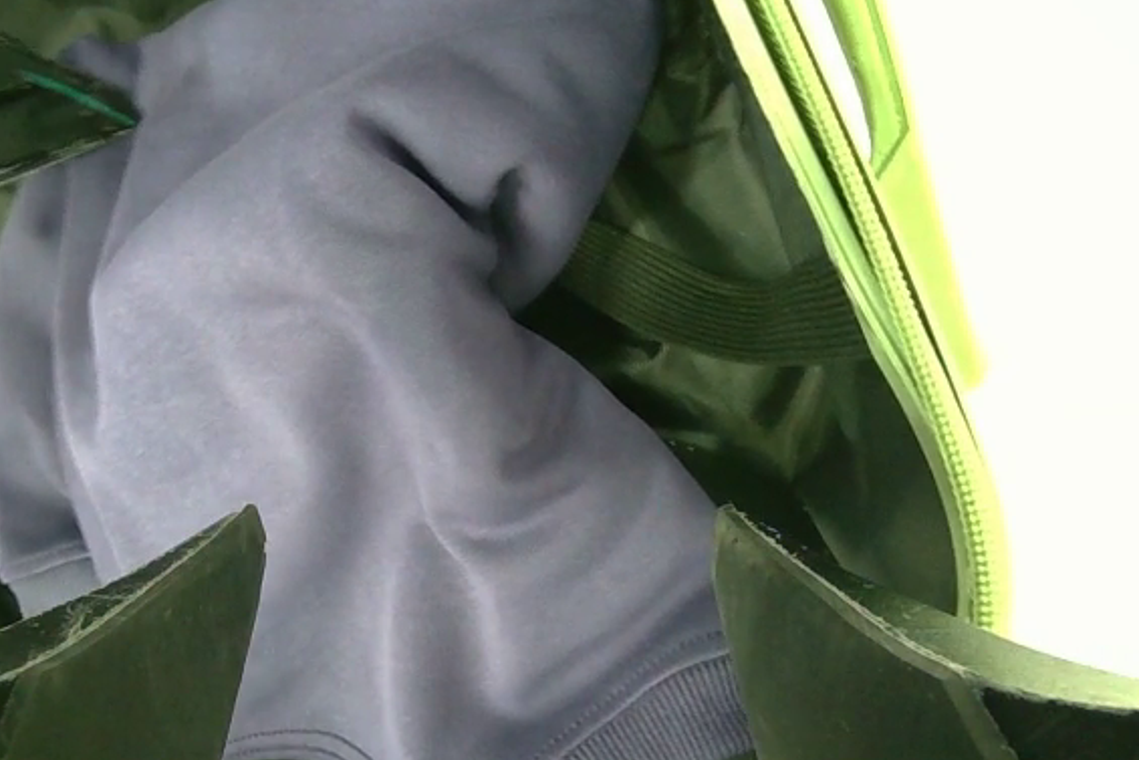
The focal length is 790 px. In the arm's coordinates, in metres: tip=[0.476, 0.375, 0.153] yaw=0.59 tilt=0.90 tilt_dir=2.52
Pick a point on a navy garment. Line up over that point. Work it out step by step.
Navy garment: pixel (250, 303)
Spot straight below the gripper: (590, 489)
Error right in the image ≈ -0.086 m
Error up in the image ≈ 0.051 m
Image right, in the arm's axes = (cos(yaw), sin(yaw)) = (cos(0.59), sin(0.59)) = (0.831, 0.556)
Image up, in the arm's axes = (-sin(yaw), cos(yaw)) = (-0.556, 0.831)
Move = error right * image right + error up * image up = -0.086 * (0.831, 0.556) + 0.051 * (-0.556, 0.831) = (-0.100, -0.005) m
New position = tip + move = (0.476, 0.375) + (-0.100, -0.005) = (0.376, 0.370) m
Distance to move = sqrt((-0.100)^2 + (-0.005)^2) = 0.100 m
Already lined up (within 0.02 m)? 0.100 >= 0.02, so no
